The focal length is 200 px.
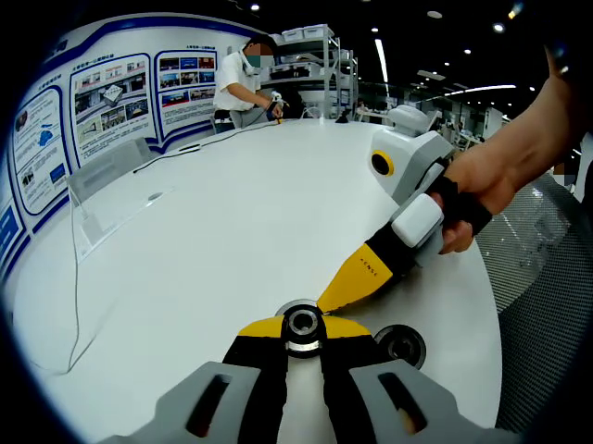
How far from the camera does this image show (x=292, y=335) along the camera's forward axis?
0.350 ft

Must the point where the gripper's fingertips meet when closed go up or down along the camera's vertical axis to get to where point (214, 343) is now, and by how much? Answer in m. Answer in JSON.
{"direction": "down", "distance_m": 0.031}

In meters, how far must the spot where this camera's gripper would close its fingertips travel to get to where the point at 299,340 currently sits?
0.015

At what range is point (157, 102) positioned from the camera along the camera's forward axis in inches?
52.68

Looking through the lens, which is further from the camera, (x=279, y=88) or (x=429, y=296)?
(x=279, y=88)

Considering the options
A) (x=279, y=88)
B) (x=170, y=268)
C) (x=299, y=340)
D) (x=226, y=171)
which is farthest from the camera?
(x=279, y=88)

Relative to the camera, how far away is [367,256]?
0.134 meters

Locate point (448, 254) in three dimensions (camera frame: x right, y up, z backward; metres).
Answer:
(0.178, -0.033, -0.188)

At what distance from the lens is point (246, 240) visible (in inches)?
8.81

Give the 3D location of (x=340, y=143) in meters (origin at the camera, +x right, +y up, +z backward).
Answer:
(0.133, 0.288, -0.624)

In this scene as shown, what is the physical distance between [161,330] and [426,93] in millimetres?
7125

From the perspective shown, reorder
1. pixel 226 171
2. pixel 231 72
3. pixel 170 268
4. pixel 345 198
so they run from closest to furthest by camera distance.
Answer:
pixel 170 268 → pixel 345 198 → pixel 226 171 → pixel 231 72

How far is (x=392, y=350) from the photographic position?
9.8 centimetres

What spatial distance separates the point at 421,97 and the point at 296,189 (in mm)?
6693

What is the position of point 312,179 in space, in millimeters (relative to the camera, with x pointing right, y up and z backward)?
(21, 90, -362)

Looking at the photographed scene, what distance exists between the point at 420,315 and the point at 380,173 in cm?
13.8

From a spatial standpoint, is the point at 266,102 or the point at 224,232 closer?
the point at 224,232

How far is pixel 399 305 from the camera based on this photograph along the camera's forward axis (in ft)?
0.477

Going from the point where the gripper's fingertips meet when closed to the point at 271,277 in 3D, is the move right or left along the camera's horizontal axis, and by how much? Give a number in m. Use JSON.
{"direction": "left", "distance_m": 0.031}

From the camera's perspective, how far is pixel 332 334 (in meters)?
0.089

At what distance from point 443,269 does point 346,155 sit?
40.6 centimetres

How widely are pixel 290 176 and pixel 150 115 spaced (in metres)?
2.115

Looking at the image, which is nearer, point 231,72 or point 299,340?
point 299,340

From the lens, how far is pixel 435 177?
0.397 ft

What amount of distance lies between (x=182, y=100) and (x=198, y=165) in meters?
2.013

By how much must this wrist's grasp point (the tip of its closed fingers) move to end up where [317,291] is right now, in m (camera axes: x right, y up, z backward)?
(0.010, 0.003, -0.049)

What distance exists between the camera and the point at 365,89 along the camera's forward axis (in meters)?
4.547
